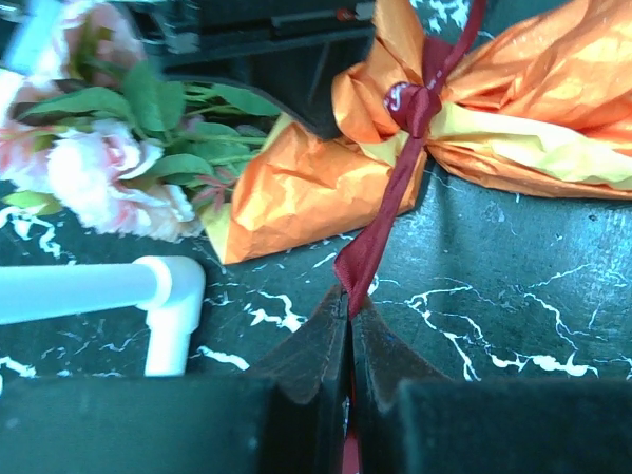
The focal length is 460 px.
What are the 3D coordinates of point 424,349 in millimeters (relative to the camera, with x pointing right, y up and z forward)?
(68, -70, 278)

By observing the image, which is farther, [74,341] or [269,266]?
[74,341]

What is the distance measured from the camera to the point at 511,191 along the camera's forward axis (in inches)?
10.13

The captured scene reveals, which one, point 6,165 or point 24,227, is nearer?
point 6,165

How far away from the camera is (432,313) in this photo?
0.909 ft

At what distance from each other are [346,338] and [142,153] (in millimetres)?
204

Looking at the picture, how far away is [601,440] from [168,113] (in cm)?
27.1

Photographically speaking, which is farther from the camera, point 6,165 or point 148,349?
point 148,349

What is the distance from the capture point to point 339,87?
22.9 cm

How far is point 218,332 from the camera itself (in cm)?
32.9

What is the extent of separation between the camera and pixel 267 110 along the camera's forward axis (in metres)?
0.285

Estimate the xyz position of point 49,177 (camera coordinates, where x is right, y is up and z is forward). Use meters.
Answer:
(-0.155, 0.034, 0.279)

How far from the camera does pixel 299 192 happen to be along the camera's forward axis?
26.9 cm

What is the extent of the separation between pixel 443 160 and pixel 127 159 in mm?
177

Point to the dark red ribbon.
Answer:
(382, 211)

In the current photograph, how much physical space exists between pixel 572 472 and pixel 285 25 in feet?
0.620

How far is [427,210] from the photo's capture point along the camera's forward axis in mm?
280

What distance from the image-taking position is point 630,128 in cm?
20.9
